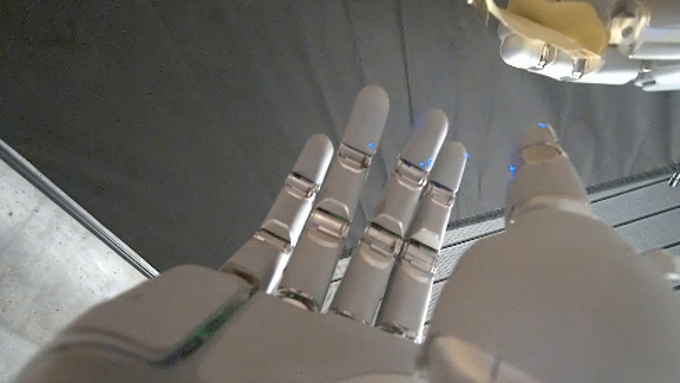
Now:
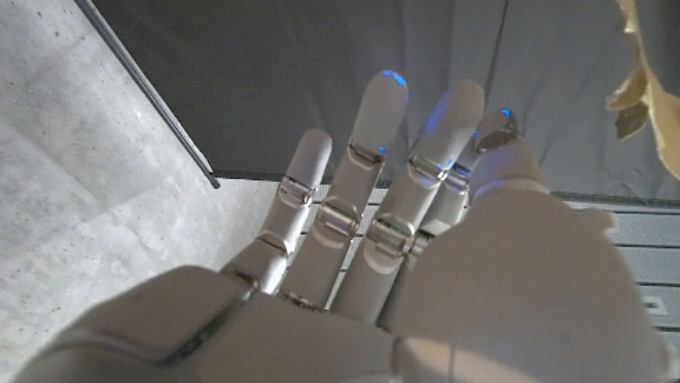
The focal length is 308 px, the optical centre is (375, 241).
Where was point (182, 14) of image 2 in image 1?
[133, 163]
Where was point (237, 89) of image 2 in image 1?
[195, 210]
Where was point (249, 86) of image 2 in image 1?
[207, 205]
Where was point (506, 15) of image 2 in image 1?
[410, 88]
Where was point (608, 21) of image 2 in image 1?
[488, 71]
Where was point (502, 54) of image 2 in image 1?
[417, 117]
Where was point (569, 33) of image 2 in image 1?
[463, 87]
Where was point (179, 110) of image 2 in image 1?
[141, 246]
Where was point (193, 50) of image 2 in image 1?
[148, 189]
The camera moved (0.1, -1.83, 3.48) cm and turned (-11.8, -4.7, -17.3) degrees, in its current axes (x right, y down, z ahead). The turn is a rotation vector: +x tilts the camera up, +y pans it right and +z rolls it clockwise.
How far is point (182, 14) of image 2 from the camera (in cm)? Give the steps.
In image 1: (133, 163)
Lens distortion: small, but non-square pixels can throw off triangulation
Depth ≈ 58.0 cm
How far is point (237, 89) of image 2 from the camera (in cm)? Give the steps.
In image 1: (195, 210)
Lens distortion: small, but non-square pixels can throw off triangulation
Depth ≈ 69.6 cm
